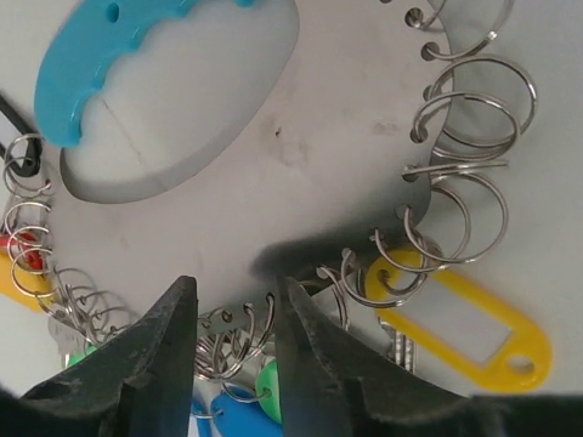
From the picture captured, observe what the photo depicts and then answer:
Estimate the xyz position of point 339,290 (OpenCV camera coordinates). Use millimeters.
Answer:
(13, 21, 151)

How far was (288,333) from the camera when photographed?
4.44 inches

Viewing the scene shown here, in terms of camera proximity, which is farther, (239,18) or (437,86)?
(239,18)

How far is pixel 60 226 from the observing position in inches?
8.28

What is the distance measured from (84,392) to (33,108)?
17.3 cm

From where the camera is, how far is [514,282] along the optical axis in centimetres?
13.4

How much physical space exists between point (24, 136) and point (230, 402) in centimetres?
13.6

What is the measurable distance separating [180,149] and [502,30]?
10.1 centimetres

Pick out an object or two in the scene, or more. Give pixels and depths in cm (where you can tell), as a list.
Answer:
- light-blue grip (146, 18): 16.7 cm
- keyring (305, 165)

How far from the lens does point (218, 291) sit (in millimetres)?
173

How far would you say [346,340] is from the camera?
10.1 cm

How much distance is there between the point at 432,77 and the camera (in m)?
0.129

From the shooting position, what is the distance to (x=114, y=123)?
186mm

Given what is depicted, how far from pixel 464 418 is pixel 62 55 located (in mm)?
196

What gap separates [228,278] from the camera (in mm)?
170

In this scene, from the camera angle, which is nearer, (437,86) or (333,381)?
(333,381)

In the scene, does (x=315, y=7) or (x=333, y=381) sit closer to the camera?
(x=333, y=381)

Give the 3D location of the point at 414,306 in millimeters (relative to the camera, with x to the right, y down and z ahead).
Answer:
(33, 24, 147)
